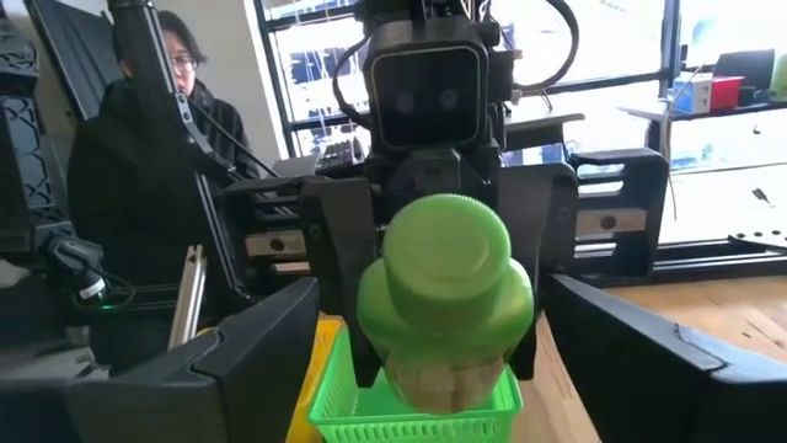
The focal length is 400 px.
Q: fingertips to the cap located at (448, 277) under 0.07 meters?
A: Yes.
